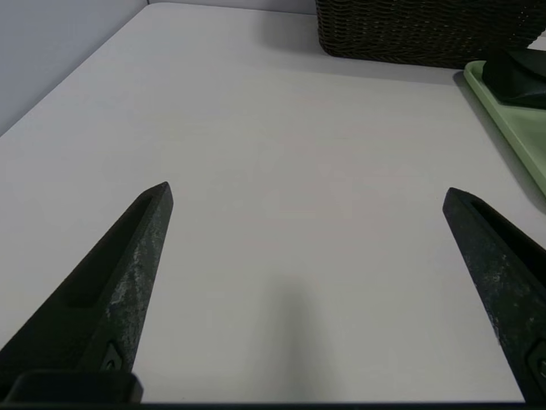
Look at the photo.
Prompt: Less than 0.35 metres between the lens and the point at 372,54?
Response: Nope.

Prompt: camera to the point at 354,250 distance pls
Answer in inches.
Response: I'd estimate 9.0 inches.

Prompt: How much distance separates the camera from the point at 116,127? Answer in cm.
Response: About 31.5 centimetres from the camera.

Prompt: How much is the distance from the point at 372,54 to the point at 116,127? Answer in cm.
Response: Around 30.4 centimetres, point to point.

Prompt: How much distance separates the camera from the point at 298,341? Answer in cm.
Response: The camera is 18.3 centimetres from the point at 298,341.

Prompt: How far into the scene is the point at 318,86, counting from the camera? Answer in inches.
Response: That's 15.3 inches.

